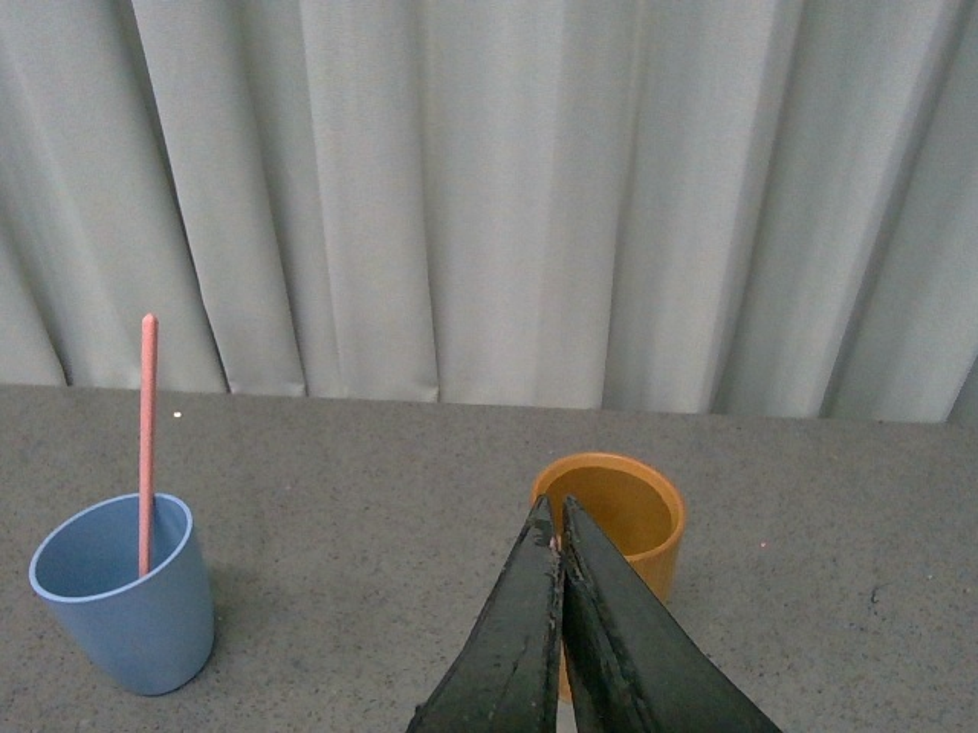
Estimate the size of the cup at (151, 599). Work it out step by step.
Real size: about 11.7 cm
Edge pixels: (82, 512), (203, 663)
Size in pixels = sqrt((203 - 82)^2 + (663 - 512)^2) = 193 px
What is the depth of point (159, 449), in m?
0.563
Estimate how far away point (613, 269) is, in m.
0.604
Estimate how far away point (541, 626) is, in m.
0.070
